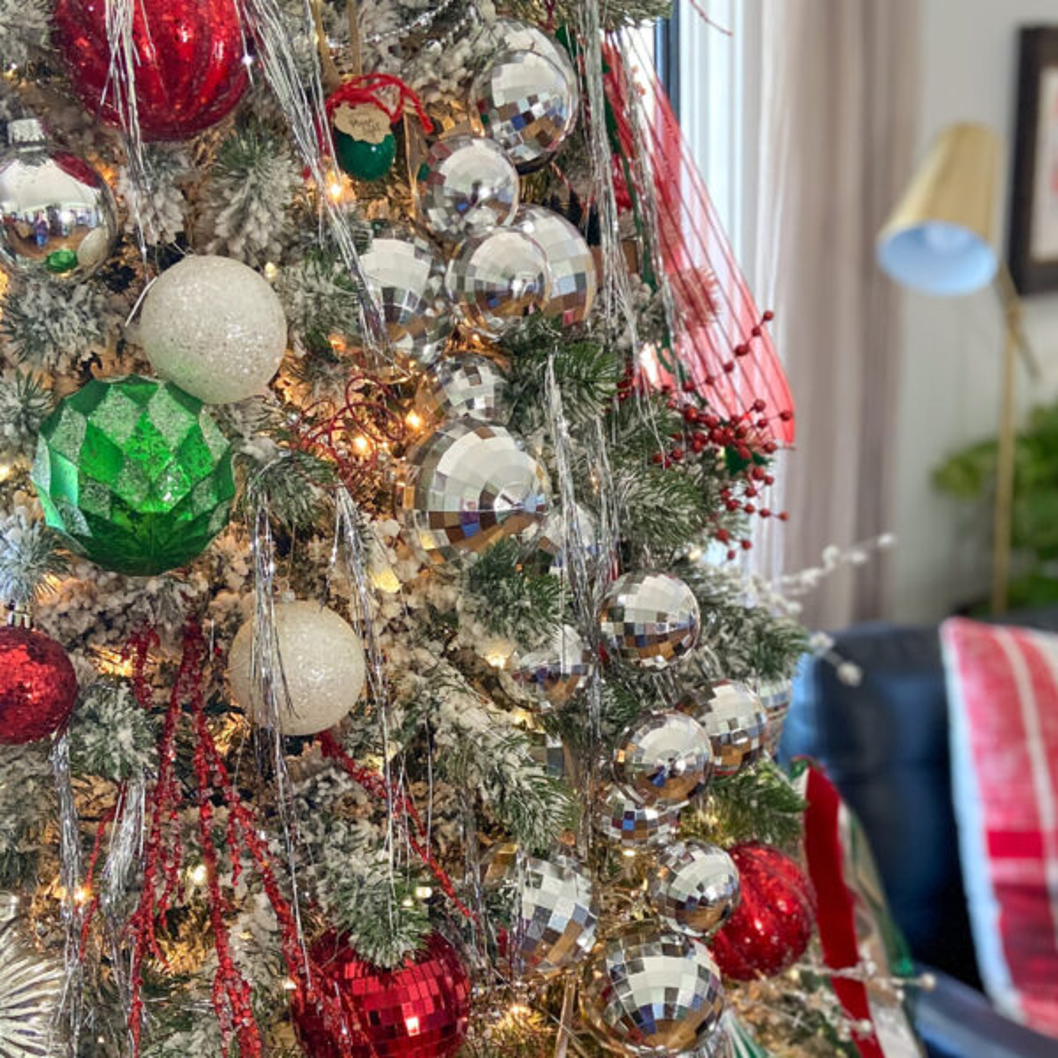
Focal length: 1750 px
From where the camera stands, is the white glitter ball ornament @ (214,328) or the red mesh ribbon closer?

the white glitter ball ornament

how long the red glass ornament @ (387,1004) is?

0.101 m

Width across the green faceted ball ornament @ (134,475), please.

0.105 m

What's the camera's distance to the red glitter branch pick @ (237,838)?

0.995 m

